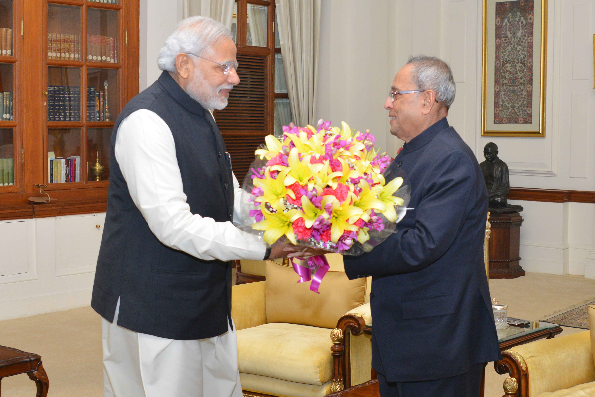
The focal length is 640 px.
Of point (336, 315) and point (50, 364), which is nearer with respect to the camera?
point (336, 315)

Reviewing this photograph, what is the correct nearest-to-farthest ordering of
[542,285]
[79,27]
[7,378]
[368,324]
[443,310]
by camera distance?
[443,310]
[368,324]
[7,378]
[79,27]
[542,285]

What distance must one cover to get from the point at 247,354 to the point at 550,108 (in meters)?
5.82

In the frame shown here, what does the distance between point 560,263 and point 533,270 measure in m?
0.32

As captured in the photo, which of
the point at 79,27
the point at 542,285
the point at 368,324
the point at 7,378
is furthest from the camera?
the point at 542,285

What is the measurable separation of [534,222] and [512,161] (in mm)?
811

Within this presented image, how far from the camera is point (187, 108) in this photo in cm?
205

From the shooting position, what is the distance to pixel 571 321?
5.27 meters

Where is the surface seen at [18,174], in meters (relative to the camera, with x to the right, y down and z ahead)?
(-2.40, -0.21, 5.47)

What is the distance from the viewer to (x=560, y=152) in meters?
7.56

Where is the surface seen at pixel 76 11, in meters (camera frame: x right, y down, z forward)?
(-1.99, -1.69, 5.75)

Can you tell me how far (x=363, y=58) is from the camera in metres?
7.89

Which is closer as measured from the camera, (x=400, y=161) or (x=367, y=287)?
(x=400, y=161)

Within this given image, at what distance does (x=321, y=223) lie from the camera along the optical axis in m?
1.60

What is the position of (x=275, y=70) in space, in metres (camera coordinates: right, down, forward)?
(-0.26, -1.50, 7.48)

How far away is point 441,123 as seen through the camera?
213 centimetres

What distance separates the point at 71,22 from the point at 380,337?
4.80 meters

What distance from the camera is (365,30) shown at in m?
7.89

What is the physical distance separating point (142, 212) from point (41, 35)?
4302 millimetres

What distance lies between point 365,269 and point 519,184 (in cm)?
651

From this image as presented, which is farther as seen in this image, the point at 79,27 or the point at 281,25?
the point at 281,25

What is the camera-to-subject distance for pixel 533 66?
7.66 metres

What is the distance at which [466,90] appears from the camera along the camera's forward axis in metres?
8.17
